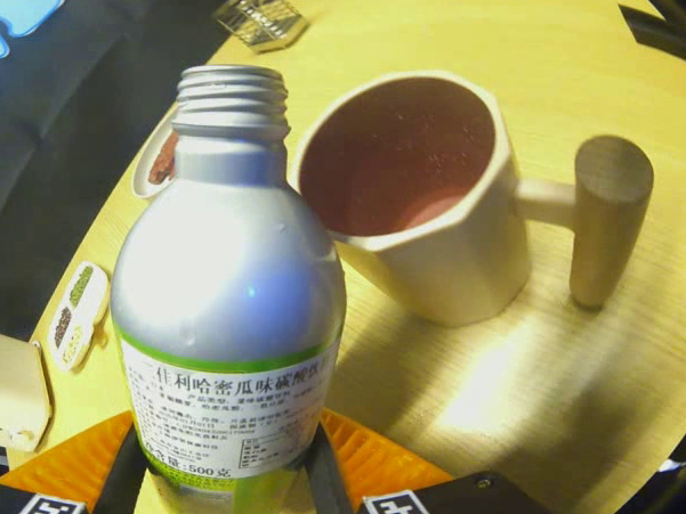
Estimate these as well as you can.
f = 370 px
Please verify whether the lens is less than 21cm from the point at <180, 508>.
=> yes
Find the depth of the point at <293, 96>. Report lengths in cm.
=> roughly 39.6cm
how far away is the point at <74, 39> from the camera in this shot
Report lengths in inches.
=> roughly 18.1in
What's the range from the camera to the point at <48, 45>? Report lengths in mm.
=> roughly 426mm
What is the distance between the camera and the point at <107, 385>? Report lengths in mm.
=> roughly 325mm
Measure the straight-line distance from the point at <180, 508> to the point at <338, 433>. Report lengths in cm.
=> roughly 7.0cm
